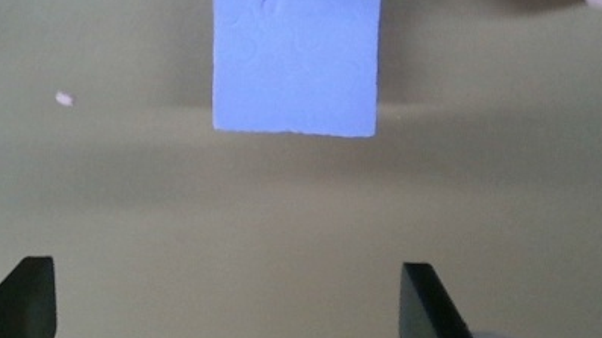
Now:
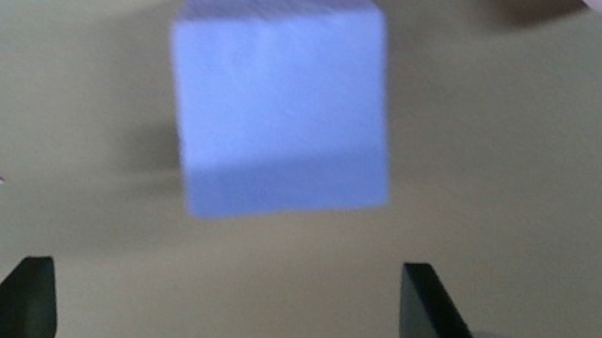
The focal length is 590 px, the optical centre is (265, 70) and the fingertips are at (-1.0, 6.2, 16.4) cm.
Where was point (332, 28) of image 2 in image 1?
out of view
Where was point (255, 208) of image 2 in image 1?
[264, 124]
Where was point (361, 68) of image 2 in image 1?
[360, 19]
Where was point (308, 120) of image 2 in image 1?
[313, 56]
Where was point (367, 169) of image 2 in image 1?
[359, 103]
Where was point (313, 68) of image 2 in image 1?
[321, 15]
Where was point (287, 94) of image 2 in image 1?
[298, 34]
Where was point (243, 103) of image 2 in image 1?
[263, 37]
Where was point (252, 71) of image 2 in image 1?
[272, 13]
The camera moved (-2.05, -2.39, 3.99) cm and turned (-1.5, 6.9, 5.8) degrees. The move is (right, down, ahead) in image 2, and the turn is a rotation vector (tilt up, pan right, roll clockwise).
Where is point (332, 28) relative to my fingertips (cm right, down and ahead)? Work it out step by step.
In image 1: out of view, so can't triangulate
Depth by eye: about 15.9 cm
Right of the camera = (x - centre x) * depth / focal length = (332 - 265) * 15.9 / 590 = 1.8 cm
Down from the camera = (y - centre y) * depth / focal length = (28 - 70) * 15.9 / 590 = -1.1 cm
Offset = (right, down, depth) - fingertips = (1.8, -1.1, 15.9) - (-1.0, 6.2, 16.4) = (2.8, -7.3, -0.5) cm
Between the fingers? no
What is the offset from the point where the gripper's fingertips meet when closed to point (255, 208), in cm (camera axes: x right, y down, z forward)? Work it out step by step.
In image 1: (264, 124)
Lens distortion: small
Corrected for the turn = (264, 124) rotated by (1.5, -6.9, -5.8) degrees = (198, 112)
Parallax in y = 112 - 208 = -96 px
Pixels from centre = 112 - 70 = 42 px
Depth = (focal length * move down - pixels from centre * move ahead) / parallax = (590 * (-2.39) - 42 * 3.99) / (-96) = (-1410.1 - 167.58) / (-96) = -1577.68 / (-96) = 16.4 cm
Right of the camera = (x - centre x) * depth / focal length = (255 - 265) * 16.4 / 590 = -0.3 cm
Down from the camera = (y - centre y) * depth / focal length = (208 - 70) * 16.4 / 590 = 3.8 cm
Offset = (right, down, depth) - fingertips = (-0.3, 3.8, 16.4) - (-1.0, 6.2, 16.4) = (0.7, -2.4, 0.0) cm
Between the fingers? no
